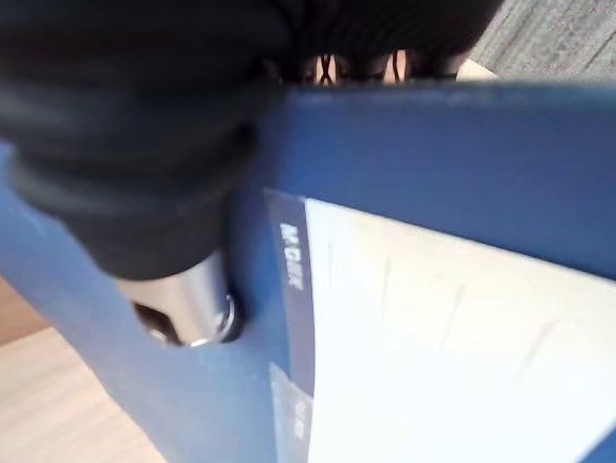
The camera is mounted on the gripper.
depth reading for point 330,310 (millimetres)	65
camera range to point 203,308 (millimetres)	68
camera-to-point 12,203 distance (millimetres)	98
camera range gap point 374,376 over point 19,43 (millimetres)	28
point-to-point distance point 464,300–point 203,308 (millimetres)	48
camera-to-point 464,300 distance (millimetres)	52
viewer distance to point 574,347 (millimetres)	48
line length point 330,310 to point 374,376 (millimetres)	16
